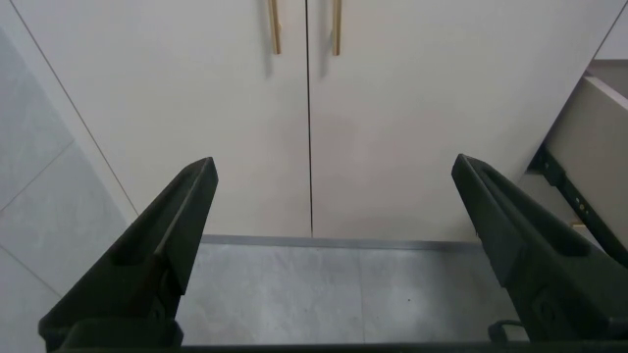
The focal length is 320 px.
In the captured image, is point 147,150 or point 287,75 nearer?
point 287,75

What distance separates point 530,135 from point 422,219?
0.904ft

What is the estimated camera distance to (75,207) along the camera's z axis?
604 mm

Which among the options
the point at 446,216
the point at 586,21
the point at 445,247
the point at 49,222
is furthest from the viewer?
the point at 445,247

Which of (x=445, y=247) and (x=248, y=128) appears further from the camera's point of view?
(x=445, y=247)

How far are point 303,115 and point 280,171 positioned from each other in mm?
140

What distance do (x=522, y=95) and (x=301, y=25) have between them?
1.202 ft

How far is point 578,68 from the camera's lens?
46.9 cm

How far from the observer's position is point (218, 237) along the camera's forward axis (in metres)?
0.890

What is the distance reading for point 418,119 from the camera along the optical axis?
0.543 metres

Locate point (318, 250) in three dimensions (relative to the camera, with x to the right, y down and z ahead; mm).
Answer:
(18, 196, 897)

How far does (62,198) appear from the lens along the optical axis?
57.6cm

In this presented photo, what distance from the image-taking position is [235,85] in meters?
0.513

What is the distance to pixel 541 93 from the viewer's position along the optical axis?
0.499 metres

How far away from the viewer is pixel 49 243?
1.807 feet

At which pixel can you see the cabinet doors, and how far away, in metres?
(309,108), 0.541 metres

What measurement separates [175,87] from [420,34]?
1.271 ft

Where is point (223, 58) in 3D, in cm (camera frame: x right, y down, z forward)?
(-13.5, -18.6, 48.1)
